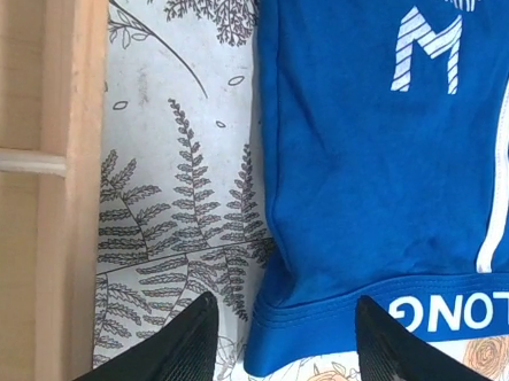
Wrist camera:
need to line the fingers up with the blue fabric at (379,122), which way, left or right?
right

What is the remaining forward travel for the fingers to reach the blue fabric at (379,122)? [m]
0.067

